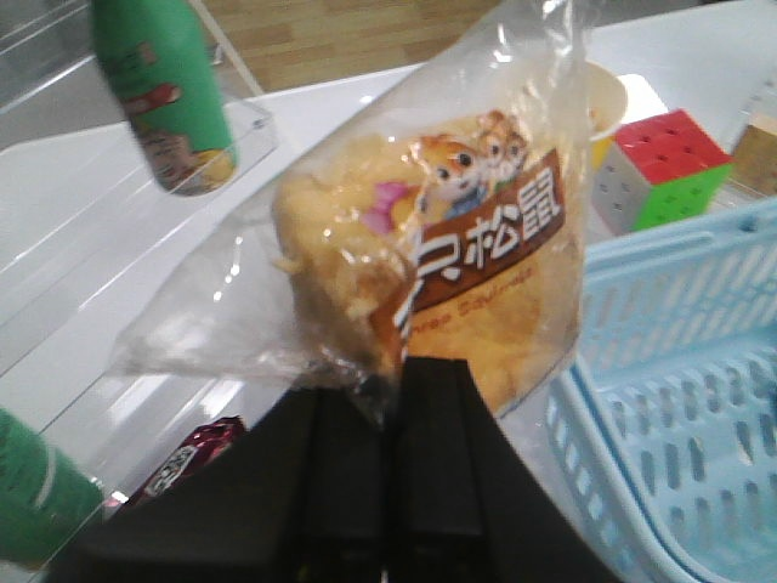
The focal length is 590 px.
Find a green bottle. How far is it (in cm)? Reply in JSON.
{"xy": [149, 43], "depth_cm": 34.6}
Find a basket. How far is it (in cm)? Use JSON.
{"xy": [662, 413], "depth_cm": 51.3}
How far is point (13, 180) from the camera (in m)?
0.742
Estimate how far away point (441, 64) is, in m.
0.133
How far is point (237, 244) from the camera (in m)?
0.174
